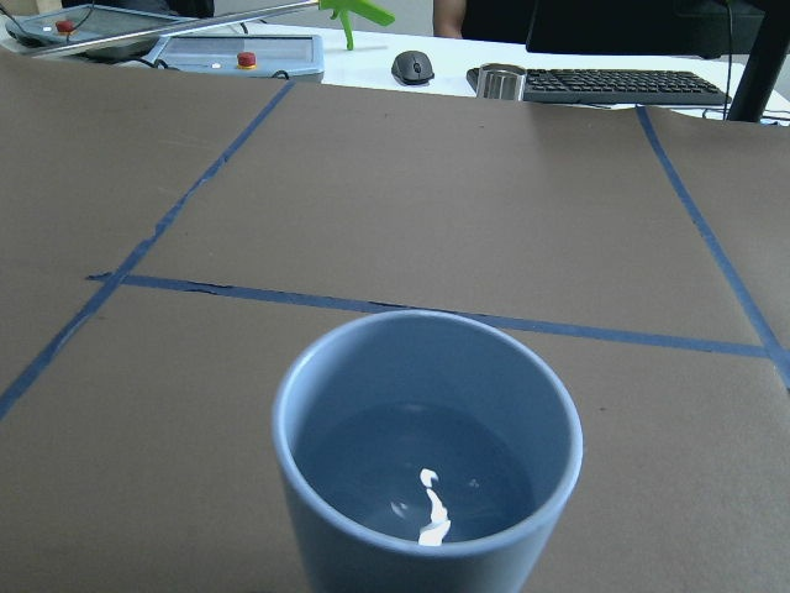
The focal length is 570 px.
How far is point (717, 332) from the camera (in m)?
0.343
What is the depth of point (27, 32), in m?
1.033
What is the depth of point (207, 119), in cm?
57.1
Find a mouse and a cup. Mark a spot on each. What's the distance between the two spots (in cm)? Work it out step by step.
Mouse: pixel (412, 68), depth ≈ 100.2 cm
Cup: pixel (426, 433), depth ≈ 19.6 cm
Offset across the image ≈ 44.4 cm
Depth offset = 100.2 - 19.6 = 80.6 cm
Distance = sqrt(offset across the image^2 + depth offset^2) = sqrt(44.4^2 + 80.6^2) = 92.0 cm
